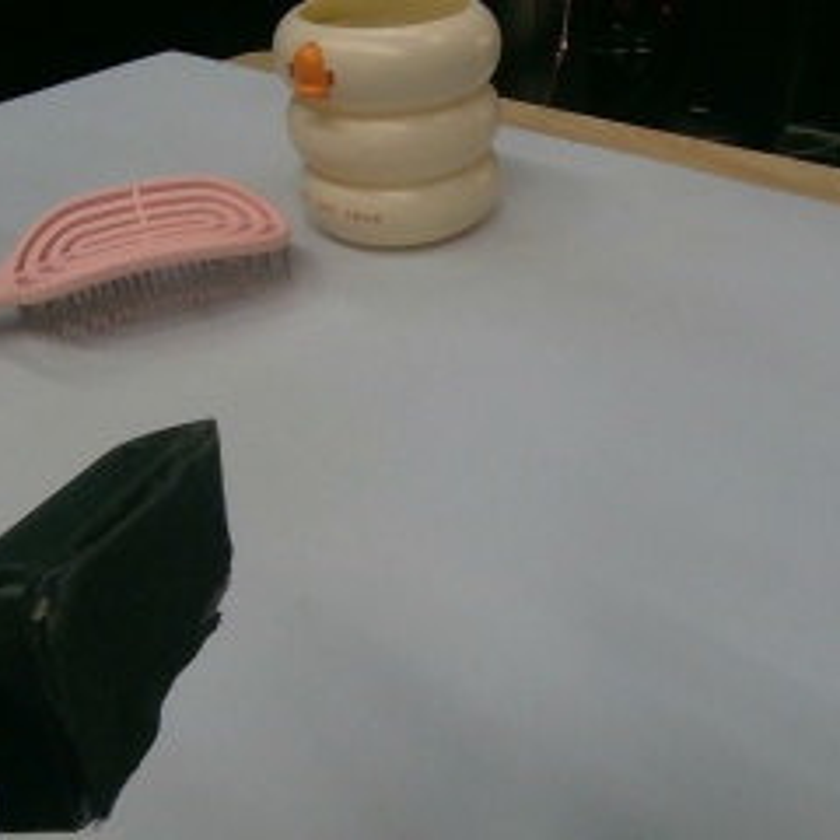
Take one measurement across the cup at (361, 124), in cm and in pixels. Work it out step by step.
Actual span ≈ 9.4 cm
Endpoints: (288, 124), (495, 124)
Apparent span = 495 - 288 = 207 px
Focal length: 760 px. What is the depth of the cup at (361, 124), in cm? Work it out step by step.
Distance = focal length · actual span / apparent span = 760 · 9.4 / 207 = 34.5 cm
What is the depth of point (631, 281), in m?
0.34
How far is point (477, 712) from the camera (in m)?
0.19
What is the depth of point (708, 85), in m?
1.96
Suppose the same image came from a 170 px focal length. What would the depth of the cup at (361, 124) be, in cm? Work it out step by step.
Distance = focal length · actual span / apparent span = 170 · 9.4 / 207 = 7.7 cm
